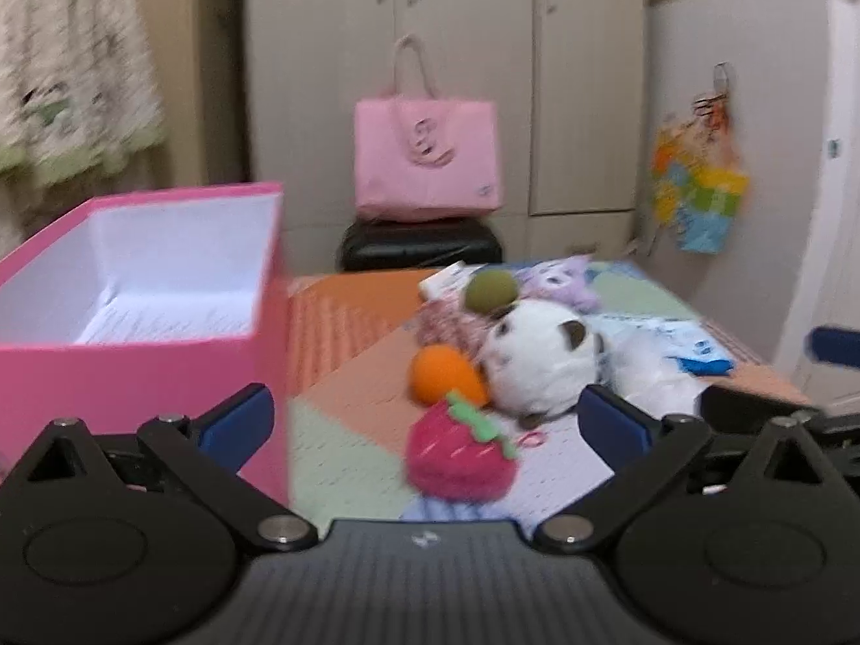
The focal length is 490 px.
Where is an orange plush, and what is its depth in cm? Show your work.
Location: (441, 368)
Endpoints: (409, 374), (479, 376)
Span in the image = sqrt((479 - 409)**2 + (376 - 374)**2) = 70 px
True span ~ 4.4 cm
Distance from the camera = focal length * true span / span in the image = 490 * 4.4 / 70 = 30.8 cm
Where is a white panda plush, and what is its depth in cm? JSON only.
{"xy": [541, 353], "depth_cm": 27.3}
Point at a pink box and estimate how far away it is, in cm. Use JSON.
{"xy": [145, 306], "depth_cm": 41.6}
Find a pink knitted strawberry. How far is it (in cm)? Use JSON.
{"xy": [458, 459], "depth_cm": 22.5}
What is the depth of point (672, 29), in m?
1.050
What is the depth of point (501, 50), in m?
1.086
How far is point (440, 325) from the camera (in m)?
0.348
